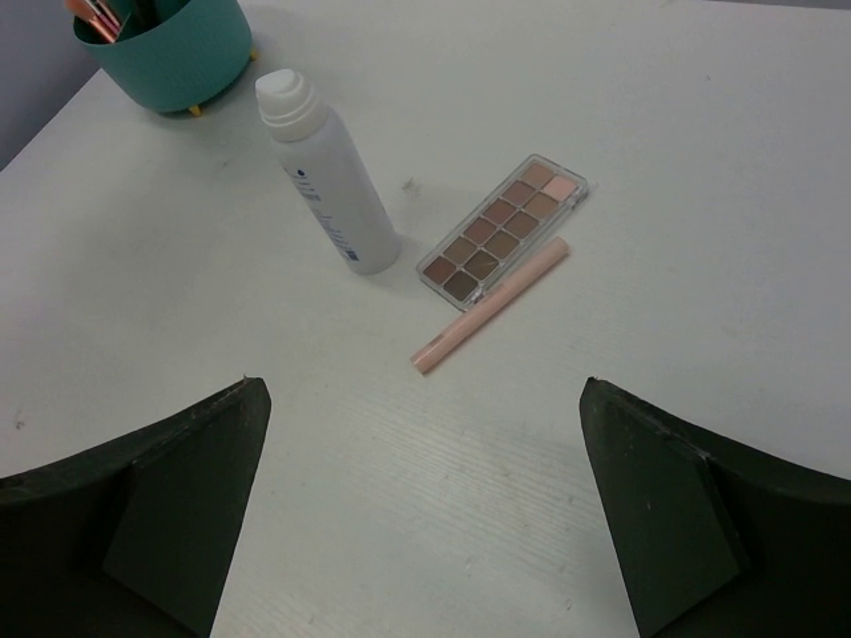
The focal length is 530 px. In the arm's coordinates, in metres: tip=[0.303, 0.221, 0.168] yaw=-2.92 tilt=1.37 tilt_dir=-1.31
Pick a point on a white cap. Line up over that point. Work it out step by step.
White cap: pixel (294, 112)
Spot straight below the gripper: (494, 497)
Offset right in the image ≈ -0.073 m
Offset up in the image ≈ 0.167 m
Image right, in the arm's axes = (cos(yaw), sin(yaw)) = (cos(-2.92), sin(-2.92)) = (-0.976, -0.220)
Image up, in the arm's axes = (-sin(yaw), cos(yaw)) = (0.220, -0.976)
Move = offset right × image right + offset up × image up = -0.073 × (-0.976, -0.220) + 0.167 × (0.220, -0.976) = (0.108, -0.147) m
Target = tip + move = (0.303, 0.221) + (0.108, -0.147) = (0.411, 0.074) m
Distance to move = √(0.108² + (-0.147)²) = 0.182 m
Lined up already (within 0.02 m)? 0.182 ≥ 0.02, so no
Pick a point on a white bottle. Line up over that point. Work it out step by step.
White bottle: pixel (314, 149)
Spot straight below the gripper: (494, 497)
Offset right in the image ≈ -0.072 m
Offset up in the image ≈ 0.163 m
Image right, in the arm's axes = (cos(yaw), sin(yaw)) = (cos(-2.92), sin(-2.92)) = (-0.976, -0.220)
Image up, in the arm's axes = (-sin(yaw), cos(yaw)) = (0.220, -0.976)
Move = offset right × image right + offset up × image up = -0.072 × (-0.976, -0.220) + 0.163 × (0.220, -0.976) = (0.106, -0.143) m
Target = tip + move = (0.303, 0.221) + (0.106, -0.143) = (0.409, 0.078) m
Distance to move = √(0.106² + (-0.143)²) = 0.178 m
Lined up already (within 0.02 m)? 0.178 ≥ 0.02, so no
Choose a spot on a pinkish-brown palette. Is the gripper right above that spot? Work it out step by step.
Pinkish-brown palette: pixel (541, 192)
Spot straight below the gripper: (494, 497)
Offset right in the image ≈ 0.049 m
Offset up in the image ≈ 0.209 m
Image right, in the arm's axes = (cos(yaw), sin(yaw)) = (cos(-2.92), sin(-2.92)) = (-0.976, -0.220)
Image up, in the arm's axes = (-sin(yaw), cos(yaw)) = (0.220, -0.976)
Move = offset right × image right + offset up × image up = 0.049 × (-0.976, -0.220) + 0.209 × (0.220, -0.976) = (-0.002, -0.215) m
Target = tip + move = (0.303, 0.221) + (-0.002, -0.215) = (0.301, 0.006) m
Distance to move = √((-0.002)² + (-0.215)²) = 0.215 m
Lined up (within 0.02 m)? 0.215 ≥ 0.02, so no
